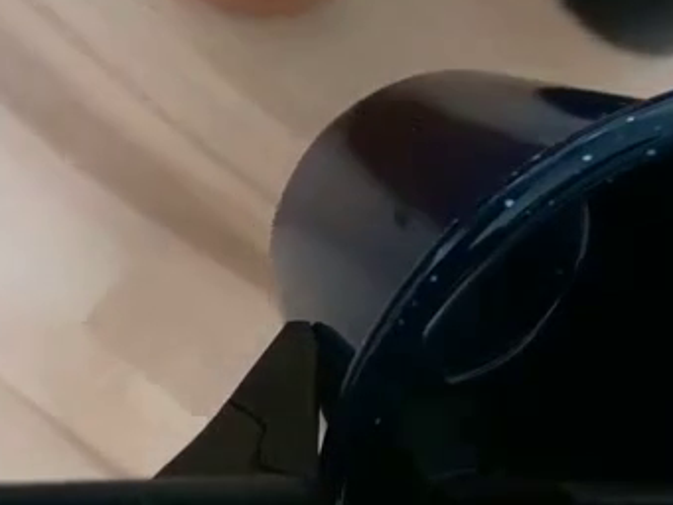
Hey, which is nearer the camera, pixel x=255, y=273 or pixel x=344, y=415?
pixel x=344, y=415

Which is nearest the camera out of pixel x=375, y=72 and pixel x=196, y=468?
pixel x=196, y=468

Checking: how far is pixel x=190, y=316 from my camera right now (mm)? Leave out the unit.
346

